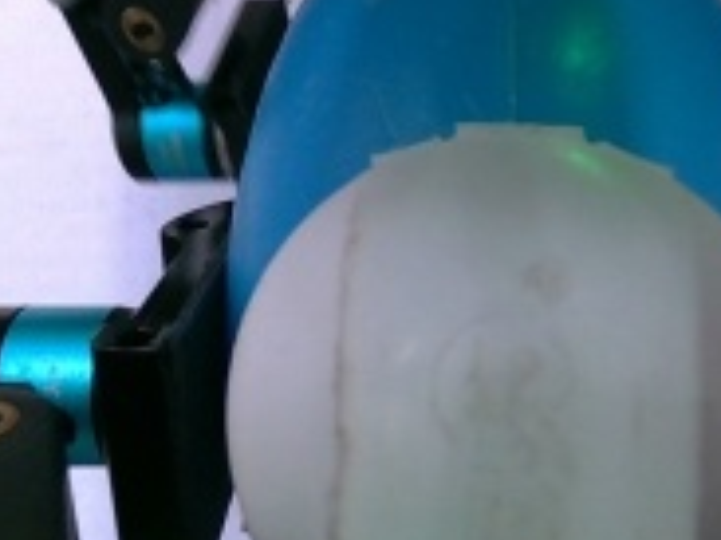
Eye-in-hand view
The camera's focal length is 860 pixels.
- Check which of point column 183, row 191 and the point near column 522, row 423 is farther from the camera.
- point column 183, row 191
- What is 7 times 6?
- 42.
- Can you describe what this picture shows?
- It's a close-up of a large, smooth, rounded object in blue and translucent white, with black gripper parts that have shiny teal pieces at the left.
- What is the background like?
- It's a plain, pale surface, white with a slight purple tint.
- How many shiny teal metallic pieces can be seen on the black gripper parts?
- Two.
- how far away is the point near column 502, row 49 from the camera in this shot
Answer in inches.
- 3 inches
